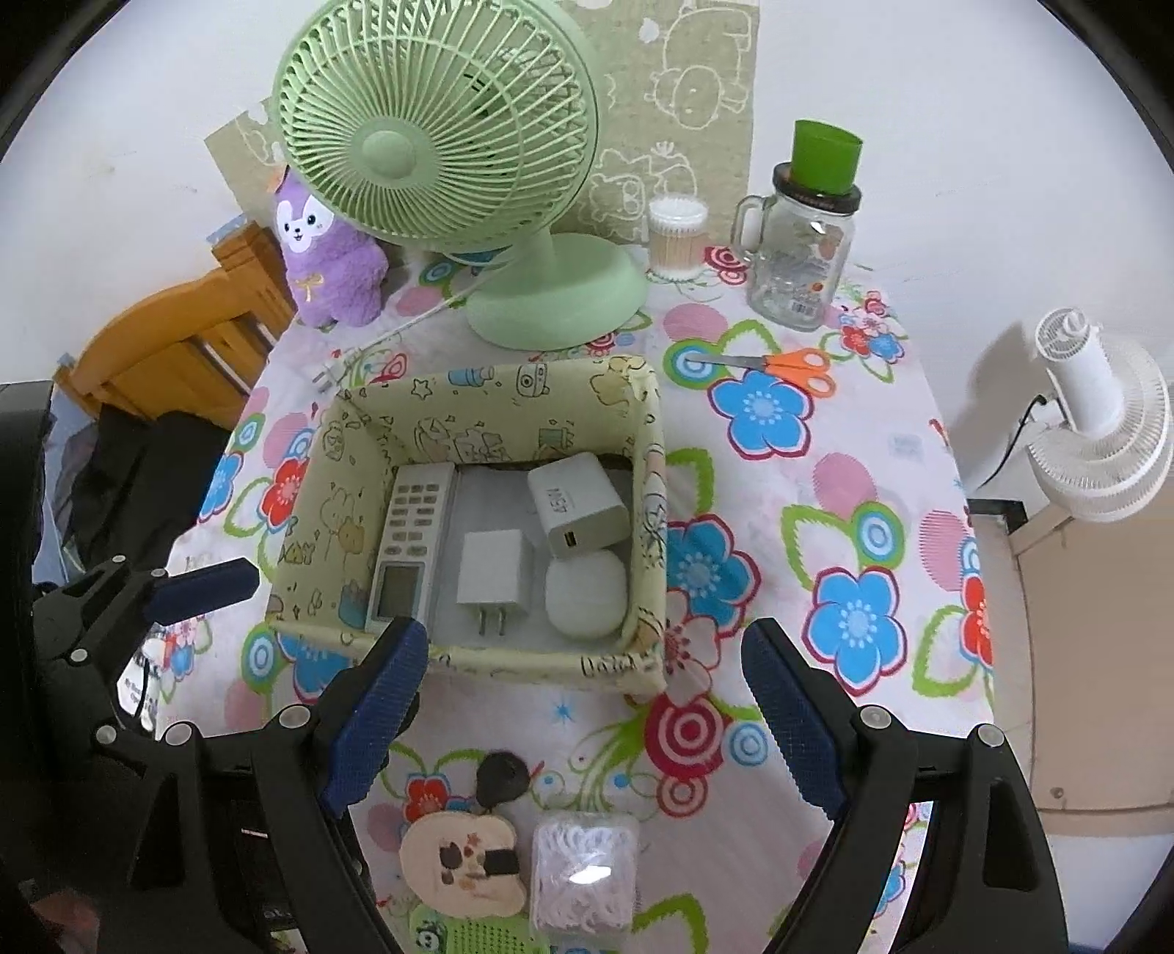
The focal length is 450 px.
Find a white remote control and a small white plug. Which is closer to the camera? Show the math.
White remote control: pixel (422, 494), depth: about 28.7 cm
Small white plug: pixel (495, 577), depth: about 25.3 cm
Comparison: 25.3 < 28.7
Closer to the camera: small white plug
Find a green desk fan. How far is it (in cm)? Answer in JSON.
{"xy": [425, 166], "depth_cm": 18.5}
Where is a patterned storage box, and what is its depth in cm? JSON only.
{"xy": [511, 412], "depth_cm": 25.7}
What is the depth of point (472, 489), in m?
0.31
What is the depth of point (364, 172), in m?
0.19
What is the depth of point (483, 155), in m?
0.18
